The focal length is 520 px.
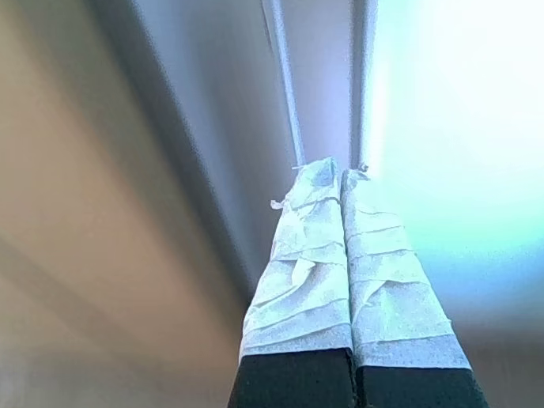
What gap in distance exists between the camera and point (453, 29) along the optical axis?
1.121 feet

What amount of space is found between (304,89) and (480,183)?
0.697 feet

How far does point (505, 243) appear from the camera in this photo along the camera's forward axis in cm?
58.6

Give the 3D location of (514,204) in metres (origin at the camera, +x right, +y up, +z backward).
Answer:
(0.246, 0.000, -0.515)

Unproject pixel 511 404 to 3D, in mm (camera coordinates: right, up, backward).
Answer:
(339, -284, -717)

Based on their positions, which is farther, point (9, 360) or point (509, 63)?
point (9, 360)

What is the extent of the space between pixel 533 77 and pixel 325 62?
0.152 meters

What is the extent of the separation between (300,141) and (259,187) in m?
0.084

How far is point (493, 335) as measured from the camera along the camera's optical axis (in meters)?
0.767

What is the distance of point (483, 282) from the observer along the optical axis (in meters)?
0.679

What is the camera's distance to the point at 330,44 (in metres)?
0.356

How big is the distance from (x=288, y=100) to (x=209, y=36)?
0.079 meters

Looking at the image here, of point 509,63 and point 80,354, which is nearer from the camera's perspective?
point 509,63

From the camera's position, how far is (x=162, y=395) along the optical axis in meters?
0.780

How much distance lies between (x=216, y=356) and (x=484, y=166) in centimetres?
44.9

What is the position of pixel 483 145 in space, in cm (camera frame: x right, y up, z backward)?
(18.4, 5.1, -44.1)

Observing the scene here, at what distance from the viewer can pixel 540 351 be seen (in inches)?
29.38

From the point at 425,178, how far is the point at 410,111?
0.330 ft

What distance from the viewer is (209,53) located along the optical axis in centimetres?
36.3

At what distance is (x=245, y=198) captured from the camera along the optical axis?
530 millimetres
